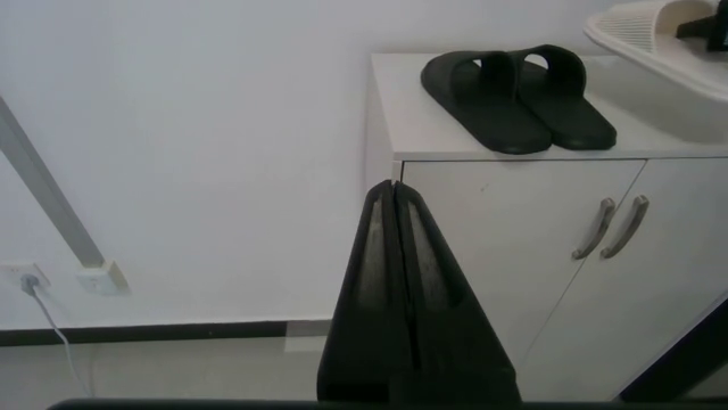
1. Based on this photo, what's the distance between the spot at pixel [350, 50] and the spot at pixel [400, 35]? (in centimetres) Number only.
6.9
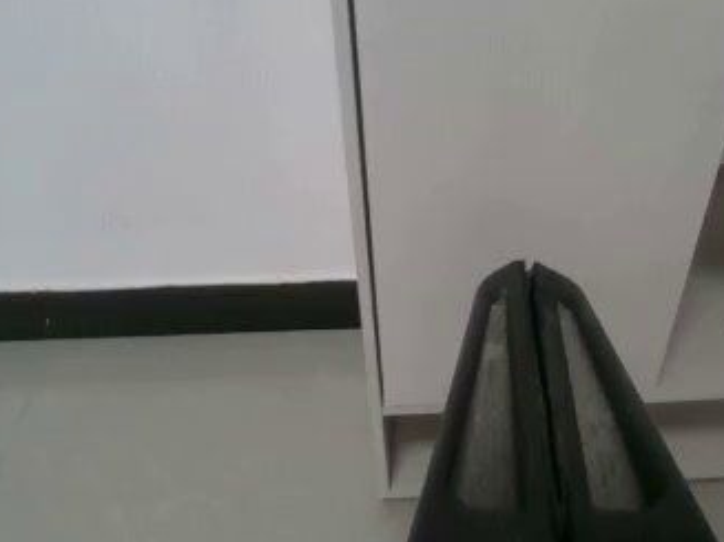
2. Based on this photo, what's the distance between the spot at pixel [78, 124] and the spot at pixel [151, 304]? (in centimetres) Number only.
19.0
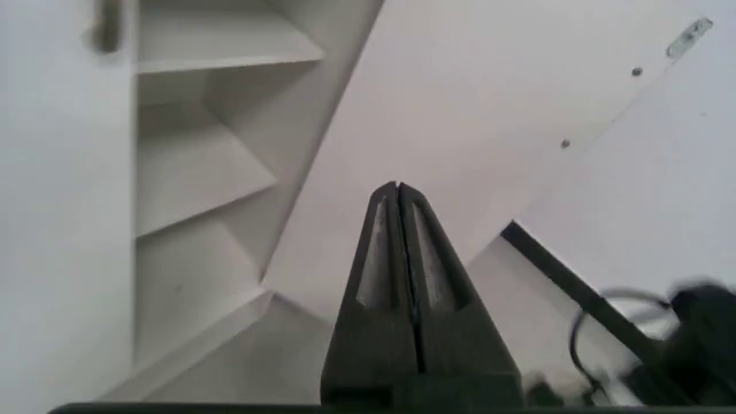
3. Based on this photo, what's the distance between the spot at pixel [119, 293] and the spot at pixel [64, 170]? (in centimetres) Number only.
9.8
